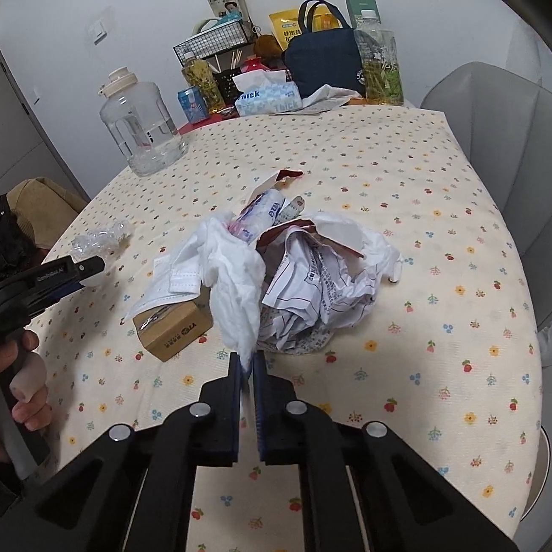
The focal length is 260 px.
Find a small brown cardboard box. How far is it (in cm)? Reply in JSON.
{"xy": [176, 325], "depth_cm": 16.5}
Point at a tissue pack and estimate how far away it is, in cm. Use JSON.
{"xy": [275, 98], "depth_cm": 42.4}
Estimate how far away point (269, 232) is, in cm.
13.0
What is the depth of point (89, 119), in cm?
101.4
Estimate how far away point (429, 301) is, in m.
0.140
